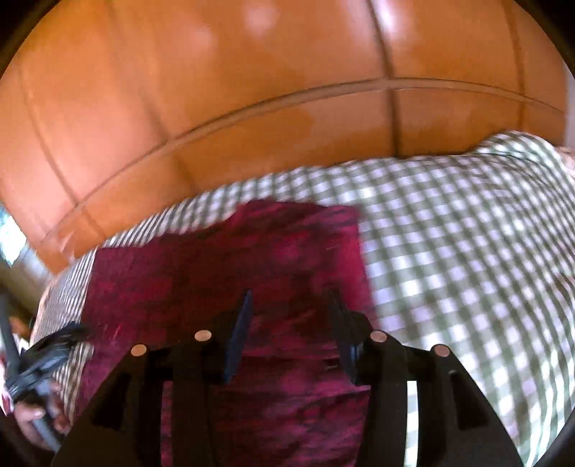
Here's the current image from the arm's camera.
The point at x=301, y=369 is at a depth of 14 cm.
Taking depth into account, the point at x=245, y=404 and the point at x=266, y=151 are 35 cm apart.
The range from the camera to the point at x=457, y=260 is 18 cm.
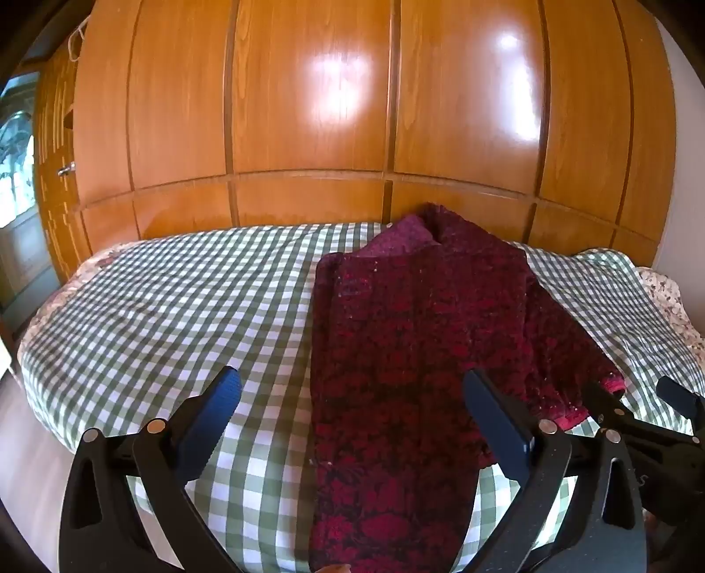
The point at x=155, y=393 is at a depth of 23 cm.
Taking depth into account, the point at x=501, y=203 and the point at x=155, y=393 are 77 cm apart.
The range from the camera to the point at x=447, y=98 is 46 cm.
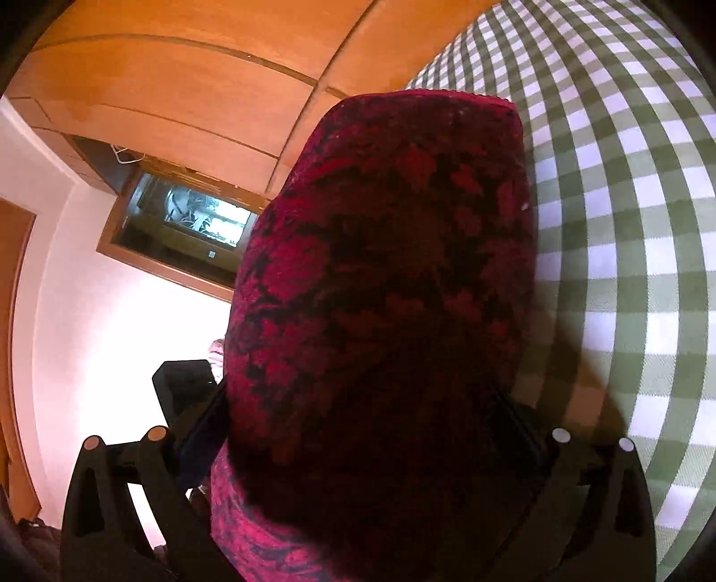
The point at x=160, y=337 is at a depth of 191 cm.
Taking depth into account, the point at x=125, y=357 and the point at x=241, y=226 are 233 cm apart.
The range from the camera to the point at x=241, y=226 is 344 cm.
